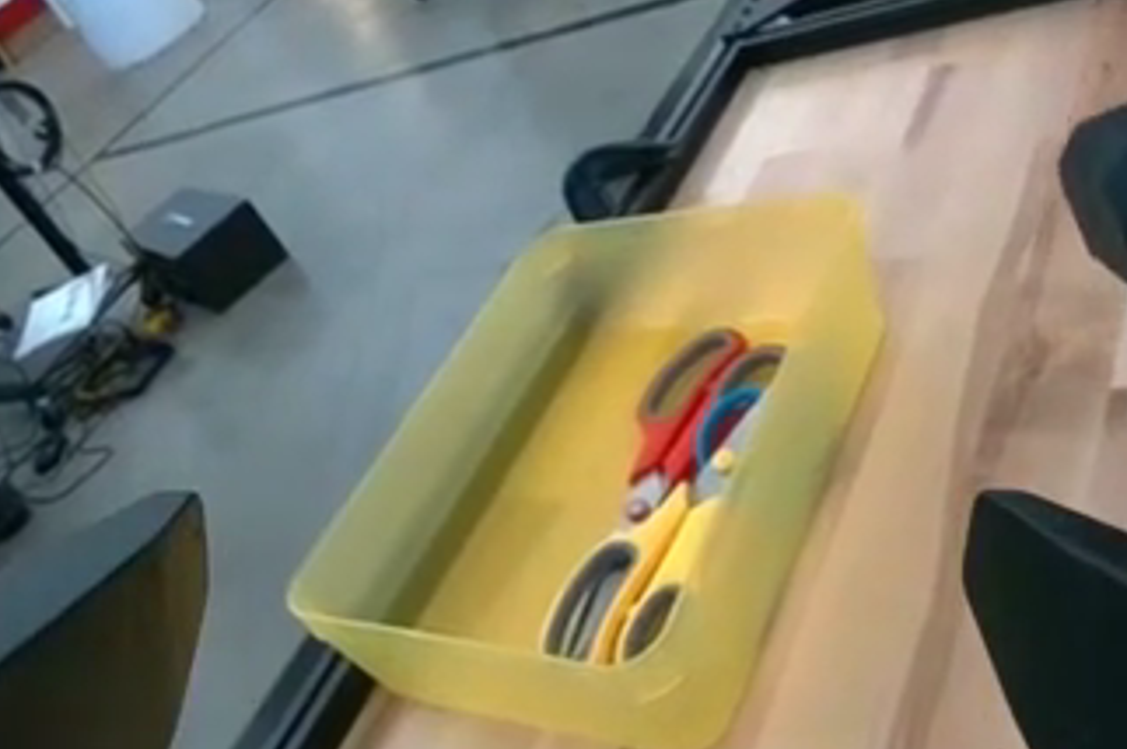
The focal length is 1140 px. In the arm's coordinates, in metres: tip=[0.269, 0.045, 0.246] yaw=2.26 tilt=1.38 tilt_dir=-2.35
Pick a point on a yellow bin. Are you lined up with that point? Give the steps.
Yellow bin: at (607, 502)
Spot straight below the gripper: below the image
Error right in the image ≈ -0.092 m
Error up in the image ≈ 0.324 m
Image right, in the arm's axes = (cos(yaw), sin(yaw)) = (cos(2.26), sin(2.26)) = (-0.636, 0.772)
Image up, in the arm's axes = (-sin(yaw), cos(yaw)) = (-0.772, -0.636)
Move = error right * image right + error up * image up = -0.092 * (-0.636, 0.772) + 0.324 * (-0.772, -0.636) = (-0.192, -0.277) m
Target = tip + move = (0.269, 0.045) + (-0.192, -0.277) = (0.077, -0.232) m
Length of the move = sqrt((-0.192)^2 + (-0.277)^2) = 0.337 m
Lined up (within 0.02 m)? 0.337 >= 0.02, so no
